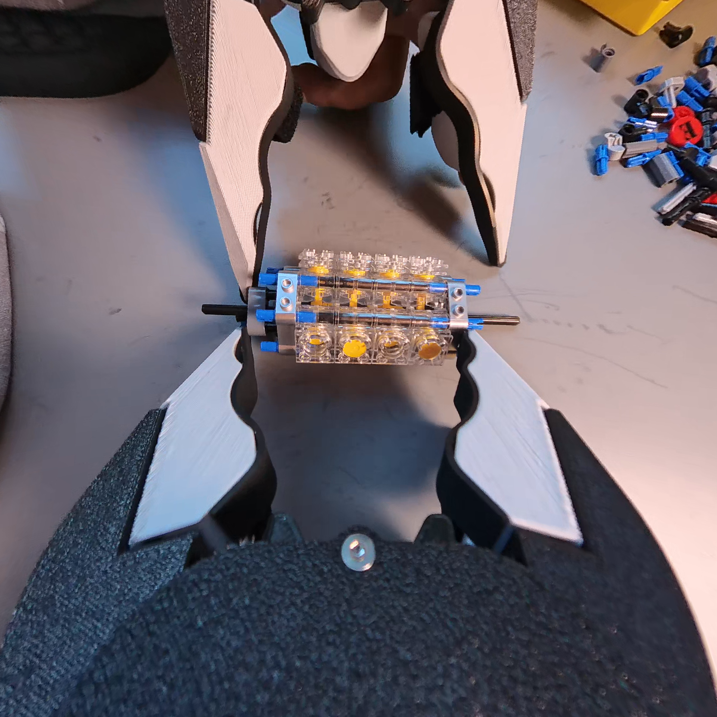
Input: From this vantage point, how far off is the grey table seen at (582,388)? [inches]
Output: 5.7 inches or so.
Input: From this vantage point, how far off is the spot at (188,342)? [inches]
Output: 6.3 inches or so.
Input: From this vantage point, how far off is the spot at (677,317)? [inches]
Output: 5.9 inches or so.
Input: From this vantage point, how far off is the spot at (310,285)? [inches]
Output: 5.0 inches or so.
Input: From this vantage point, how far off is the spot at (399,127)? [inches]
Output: 7.2 inches or so.
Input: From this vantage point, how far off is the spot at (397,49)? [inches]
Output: 5.6 inches or so.
